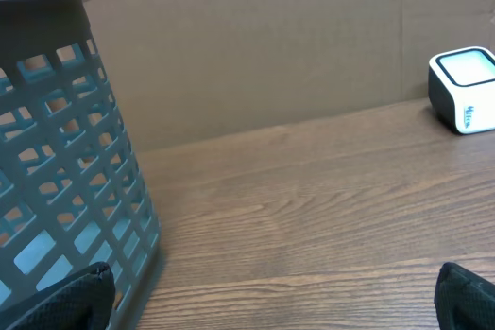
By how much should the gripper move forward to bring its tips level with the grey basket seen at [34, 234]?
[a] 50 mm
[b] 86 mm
[b]
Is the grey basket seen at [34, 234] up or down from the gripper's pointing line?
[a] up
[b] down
[b]
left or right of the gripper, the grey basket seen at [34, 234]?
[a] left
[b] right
[a]
